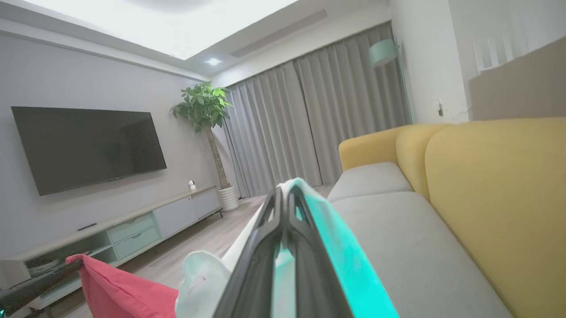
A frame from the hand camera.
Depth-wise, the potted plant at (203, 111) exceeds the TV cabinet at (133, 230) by 1.19 metres.
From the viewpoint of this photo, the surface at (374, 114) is 3.24 metres away.
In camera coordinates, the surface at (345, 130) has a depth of 3.42 metres.
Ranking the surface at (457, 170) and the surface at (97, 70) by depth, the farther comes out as the surface at (97, 70).
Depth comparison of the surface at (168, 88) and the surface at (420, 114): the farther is the surface at (168, 88).
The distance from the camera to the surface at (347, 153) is 2.63 metres.
